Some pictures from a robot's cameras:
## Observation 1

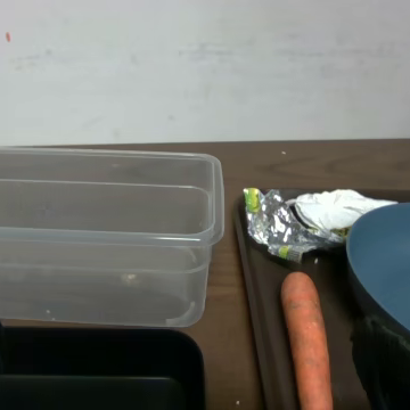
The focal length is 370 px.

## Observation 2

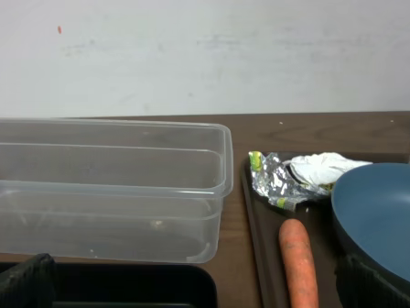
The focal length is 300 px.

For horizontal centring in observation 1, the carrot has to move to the left.
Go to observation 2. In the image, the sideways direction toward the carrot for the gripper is right.
